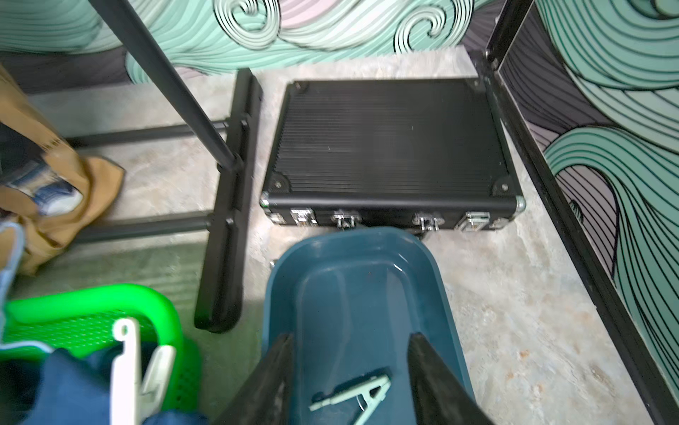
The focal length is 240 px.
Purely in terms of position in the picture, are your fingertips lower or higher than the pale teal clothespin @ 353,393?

higher

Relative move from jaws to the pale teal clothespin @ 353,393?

right: 0.006 m; down: 0.164 m; forward: 0.071 m

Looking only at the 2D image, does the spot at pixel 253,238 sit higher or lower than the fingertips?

higher

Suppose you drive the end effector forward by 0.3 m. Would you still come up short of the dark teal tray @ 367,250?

no

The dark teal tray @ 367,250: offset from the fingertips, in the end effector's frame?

right: 0.023 m; down: 0.070 m; forward: 0.159 m

